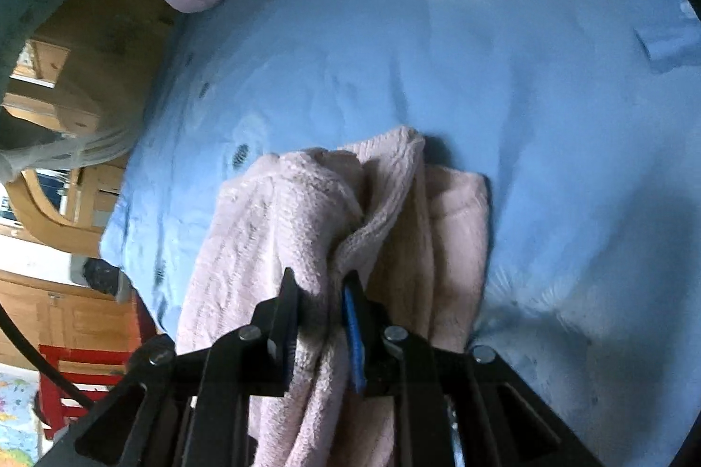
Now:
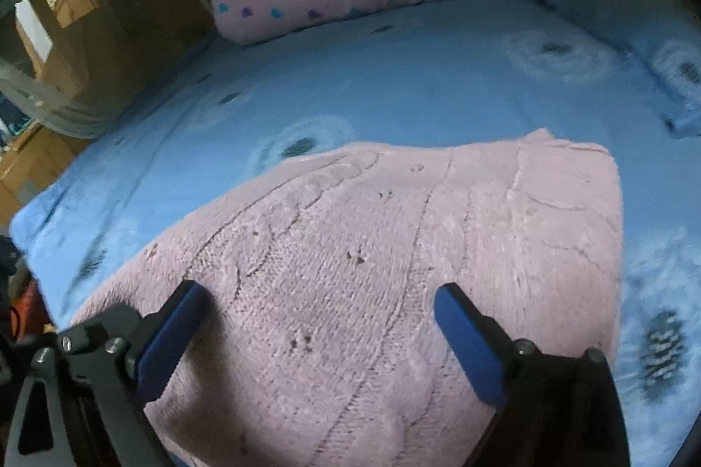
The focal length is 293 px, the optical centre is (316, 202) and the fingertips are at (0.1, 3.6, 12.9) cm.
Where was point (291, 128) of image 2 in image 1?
[237, 130]
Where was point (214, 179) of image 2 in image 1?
[206, 190]
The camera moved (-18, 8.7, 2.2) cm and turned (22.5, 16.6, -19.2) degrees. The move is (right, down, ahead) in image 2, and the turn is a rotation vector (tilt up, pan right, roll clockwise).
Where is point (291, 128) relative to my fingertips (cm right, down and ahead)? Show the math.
Match in image 1: (237, 130)
Lens distortion: small
Corrected for the turn = (237, 130) rotated by (-22.5, -16.6, 19.2) degrees = (153, 205)
Parallax in x = 153 - 291 = -138 px
Pixels from centre = 153 - 316 = -163 px
Depth = (focal length · move right - pixels from centre · move ahead) / parallax = (293 · (-18) - (-163) · 2.2) / (-138) = (-5274 - (-358.6)) / (-138) = -4915.4 / (-138) = 35.6 cm
Right of the camera ≈ -3.1 cm
Down from the camera ≈ -9.2 cm
Offset = (right, down, depth) - fingertips = (-3.1, -9.2, 35.6) - (0.1, 3.6, 12.9) = (-3.2, -12.8, 22.7) cm
Is that point where the fingertips would close? no
